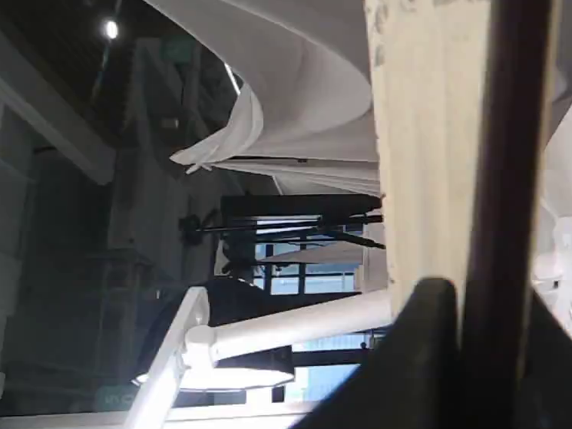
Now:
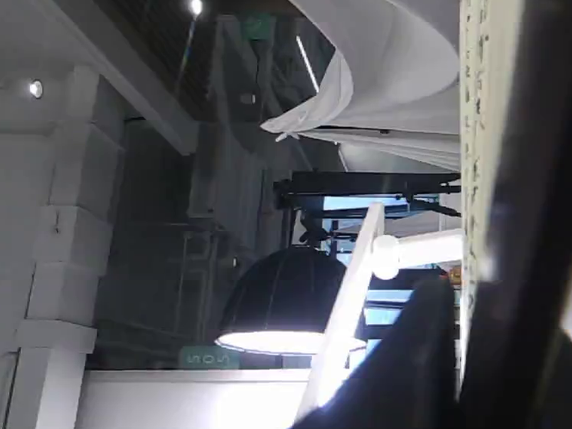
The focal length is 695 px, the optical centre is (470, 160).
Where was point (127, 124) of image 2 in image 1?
[37, 154]
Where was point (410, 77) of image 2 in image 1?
[324, 106]
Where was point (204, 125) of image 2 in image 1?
[122, 152]
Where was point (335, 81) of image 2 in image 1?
[246, 112]
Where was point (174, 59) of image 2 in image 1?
[88, 85]
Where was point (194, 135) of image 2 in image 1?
[111, 163]
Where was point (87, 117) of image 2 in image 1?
out of view
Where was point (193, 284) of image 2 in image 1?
[113, 319]
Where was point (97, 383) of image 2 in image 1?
out of view
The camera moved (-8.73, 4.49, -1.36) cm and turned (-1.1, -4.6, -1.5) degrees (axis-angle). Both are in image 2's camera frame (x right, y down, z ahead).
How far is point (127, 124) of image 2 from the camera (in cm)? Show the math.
Match in image 1: (37, 154)
Lens distortion: small
Corrected for the turn = (37, 154) rotated by (1.1, 4.6, 1.5) degrees = (111, 131)
Shift in x = 111 - 127 = -16 px
Pixels from centre = 111 - 470 = -359 px
Depth = (focal length × move right - pixels from centre × move ahead) / shift = (695 × (-8.73) - (-359) × (-1.36)) / (-16) = (-6067.35 - 488.24) / (-16) = -6555.59 / (-16) = 409.7 cm
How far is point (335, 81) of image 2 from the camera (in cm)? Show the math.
Match in image 1: (246, 112)
Lens distortion: small
Corrected for the turn = (246, 112) rotated by (1.1, 4.6, 1.5) degrees = (307, 95)
Shift in x = 307 - 335 = -28 px
Pixels from centre = 307 - 470 = -163 px
Depth = (focal length × move right - pixels from centre × move ahead) / shift = (695 × (-8.73) - (-163) × (-1.36)) / (-28) = (-6067.35 - 221.68) / (-28) = -6289.03 / (-28) = 224.6 cm
